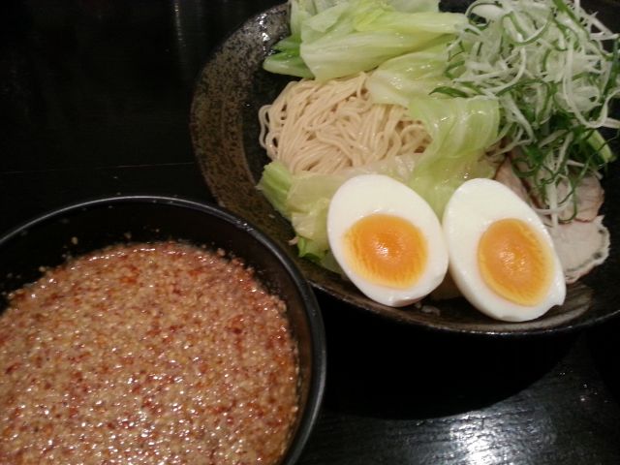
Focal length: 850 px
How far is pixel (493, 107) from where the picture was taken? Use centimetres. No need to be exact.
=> about 34 cm
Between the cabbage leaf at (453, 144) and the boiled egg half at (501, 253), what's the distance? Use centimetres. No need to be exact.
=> about 5 cm
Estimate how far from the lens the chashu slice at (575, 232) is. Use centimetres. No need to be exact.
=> about 35 cm
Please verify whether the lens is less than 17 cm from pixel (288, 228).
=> nope
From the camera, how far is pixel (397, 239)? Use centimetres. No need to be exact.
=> about 31 cm
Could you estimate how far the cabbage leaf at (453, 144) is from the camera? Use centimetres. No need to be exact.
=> about 34 cm
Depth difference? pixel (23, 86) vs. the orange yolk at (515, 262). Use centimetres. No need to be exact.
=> about 9 cm
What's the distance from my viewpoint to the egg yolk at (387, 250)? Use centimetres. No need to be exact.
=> about 30 cm
